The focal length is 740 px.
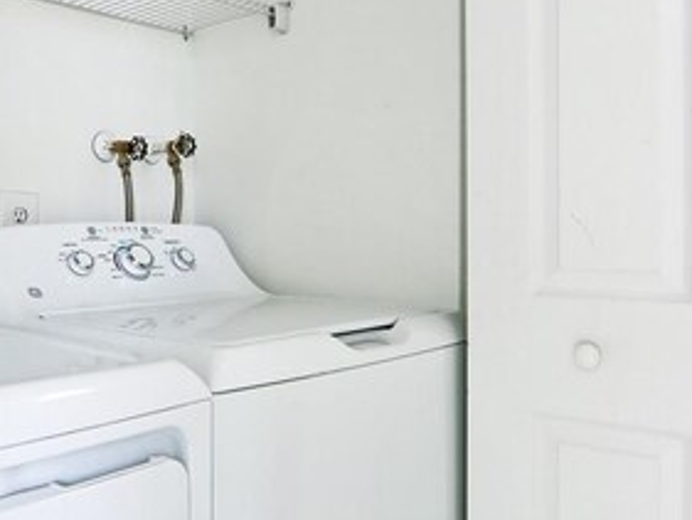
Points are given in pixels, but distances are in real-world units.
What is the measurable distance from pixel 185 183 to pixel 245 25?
1.49 ft

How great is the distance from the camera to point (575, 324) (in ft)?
4.43

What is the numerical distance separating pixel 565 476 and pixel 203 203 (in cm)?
113

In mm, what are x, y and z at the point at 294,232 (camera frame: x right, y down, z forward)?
(-137, -68, 1834)

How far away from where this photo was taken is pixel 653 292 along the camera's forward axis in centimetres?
128

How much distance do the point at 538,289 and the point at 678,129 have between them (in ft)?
1.10

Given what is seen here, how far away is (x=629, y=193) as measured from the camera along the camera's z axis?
1294 millimetres

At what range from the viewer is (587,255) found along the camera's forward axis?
1339 millimetres

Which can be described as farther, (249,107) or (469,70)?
(249,107)

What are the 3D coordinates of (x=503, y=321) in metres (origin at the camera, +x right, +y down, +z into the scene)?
(0.27, 0.11, 1.41)

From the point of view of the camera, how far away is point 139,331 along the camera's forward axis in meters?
1.15

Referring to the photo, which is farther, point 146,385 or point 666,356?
point 666,356

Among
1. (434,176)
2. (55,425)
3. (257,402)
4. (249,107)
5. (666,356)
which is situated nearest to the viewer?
(55,425)

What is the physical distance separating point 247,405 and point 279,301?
687mm

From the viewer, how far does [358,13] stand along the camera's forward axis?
1.71 m

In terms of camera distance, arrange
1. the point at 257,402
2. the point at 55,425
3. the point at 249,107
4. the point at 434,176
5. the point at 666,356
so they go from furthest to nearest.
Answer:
the point at 249,107 > the point at 434,176 > the point at 666,356 > the point at 257,402 > the point at 55,425

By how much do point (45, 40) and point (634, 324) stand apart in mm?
1371

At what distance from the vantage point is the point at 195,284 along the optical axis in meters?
1.72

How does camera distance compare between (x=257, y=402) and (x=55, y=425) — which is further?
(x=257, y=402)

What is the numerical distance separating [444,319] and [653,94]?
1.73ft

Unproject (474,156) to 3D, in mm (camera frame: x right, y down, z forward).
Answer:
(226, -194, 1438)

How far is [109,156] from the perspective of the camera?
5.93 feet

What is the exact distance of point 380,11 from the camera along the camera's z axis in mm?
1677
